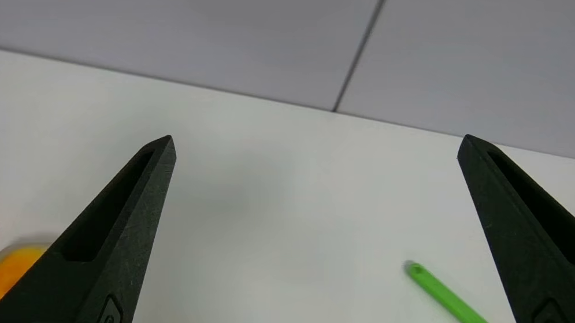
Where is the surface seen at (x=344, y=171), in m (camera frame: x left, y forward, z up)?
(-0.058, 0.385, -0.010)

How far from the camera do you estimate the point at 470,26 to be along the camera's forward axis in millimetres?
264

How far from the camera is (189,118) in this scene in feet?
1.269

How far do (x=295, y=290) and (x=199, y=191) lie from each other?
129 millimetres

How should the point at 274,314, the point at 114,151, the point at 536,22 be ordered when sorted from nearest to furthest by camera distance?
the point at 536,22 < the point at 274,314 < the point at 114,151

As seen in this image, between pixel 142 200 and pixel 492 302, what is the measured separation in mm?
359

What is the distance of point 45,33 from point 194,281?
0.869 ft

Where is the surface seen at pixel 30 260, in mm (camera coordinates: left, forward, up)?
(196, 282, -76)

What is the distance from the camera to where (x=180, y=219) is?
13.64 inches

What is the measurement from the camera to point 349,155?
1.285 ft

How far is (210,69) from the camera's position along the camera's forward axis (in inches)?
14.11

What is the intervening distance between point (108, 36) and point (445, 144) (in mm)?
352

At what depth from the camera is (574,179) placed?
1.337 ft

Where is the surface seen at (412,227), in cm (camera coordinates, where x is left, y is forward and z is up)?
(-12.2, 36.7, -6.5)

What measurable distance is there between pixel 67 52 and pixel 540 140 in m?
0.487

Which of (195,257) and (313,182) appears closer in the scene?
(195,257)

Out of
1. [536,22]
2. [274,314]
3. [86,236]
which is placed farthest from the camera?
[274,314]

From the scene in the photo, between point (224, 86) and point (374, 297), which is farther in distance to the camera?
point (224, 86)

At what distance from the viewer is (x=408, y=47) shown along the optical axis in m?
0.293

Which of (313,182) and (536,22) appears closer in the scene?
(536,22)

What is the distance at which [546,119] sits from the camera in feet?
1.166

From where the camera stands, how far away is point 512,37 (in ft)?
0.883

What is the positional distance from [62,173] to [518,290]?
1.239 ft
